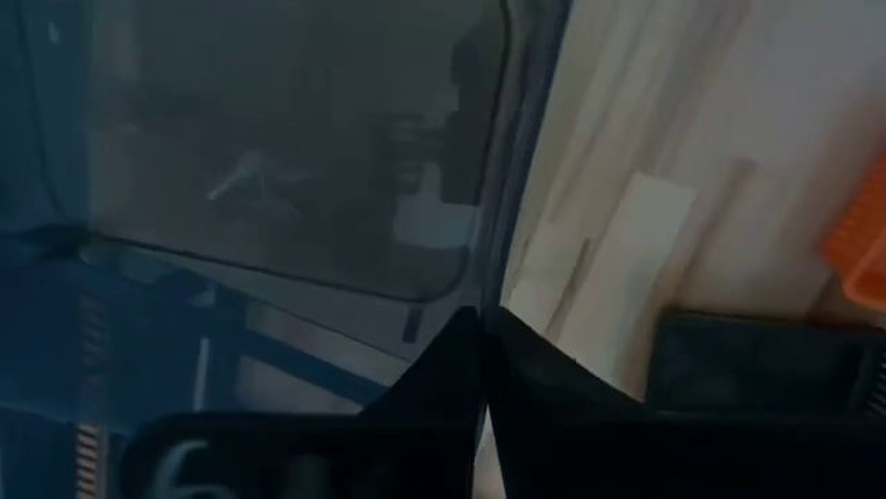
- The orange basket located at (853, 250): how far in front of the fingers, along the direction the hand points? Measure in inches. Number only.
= 5
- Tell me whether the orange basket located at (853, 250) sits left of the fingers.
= no
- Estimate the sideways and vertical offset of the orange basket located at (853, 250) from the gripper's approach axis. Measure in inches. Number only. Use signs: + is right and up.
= 8, -1
